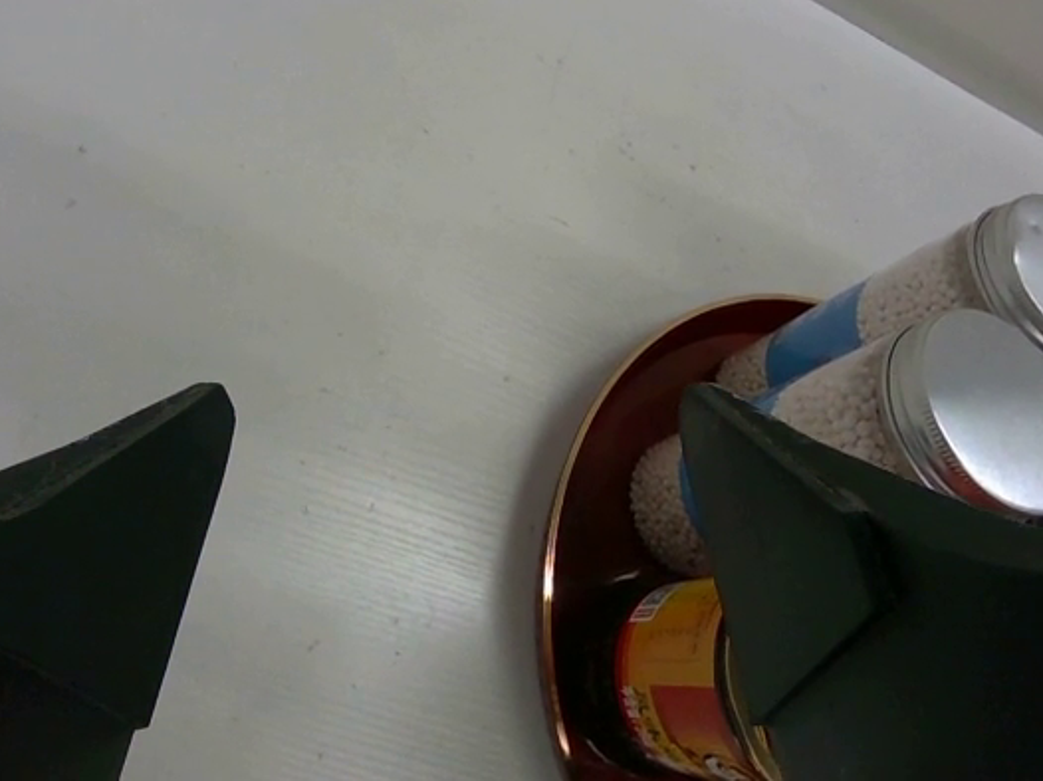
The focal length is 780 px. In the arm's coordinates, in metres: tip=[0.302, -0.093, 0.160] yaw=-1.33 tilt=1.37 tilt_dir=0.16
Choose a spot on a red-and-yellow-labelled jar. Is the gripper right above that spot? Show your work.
Red-and-yellow-labelled jar: at (681, 682)
Going straight down, the gripper lands at: (300, 541)
Offset right in the image ≈ 0.096 m
Offset up in the image ≈ -0.046 m
Image right, in the arm's axes = (cos(yaw), sin(yaw)) = (cos(-1.33), sin(-1.33)) = (0.238, -0.971)
Image up, in the arm's axes = (-sin(yaw), cos(yaw)) = (0.971, 0.238)
Move = offset right × image right + offset up × image up = 0.096 × (0.238, -0.971) + (-0.046) × (0.971, 0.238) = (-0.022, -0.104) m
Target = tip + move = (0.302, -0.093) + (-0.022, -0.104) = (0.280, -0.197) m
Distance to move = √((-0.022)² + (-0.104)²) = 0.106 m
Lined up (within 0.02 m)? 0.106 ≥ 0.02, so no
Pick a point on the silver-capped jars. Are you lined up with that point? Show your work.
Silver-capped jars: at (988, 411)
Going straight down, the gripper lands at: (300, 541)
Offset right in the image ≈ 0.147 m
Offset up in the image ≈ 0.015 m
Image right, in the arm's axes = (cos(yaw), sin(yaw)) = (cos(-1.33), sin(-1.33)) = (0.238, -0.971)
Image up, in the arm's axes = (-sin(yaw), cos(yaw)) = (0.971, 0.238)
Move = offset right × image right + offset up × image up = 0.147 × (0.238, -0.971) + 0.015 × (0.971, 0.238) = (0.050, -0.139) m
Target = tip + move = (0.302, -0.093) + (0.050, -0.139) = (0.352, -0.232) m
Distance to move = √(0.050² + (-0.139)²) = 0.148 m
Lined up (within 0.02 m)? 0.148 ≥ 0.02, so no
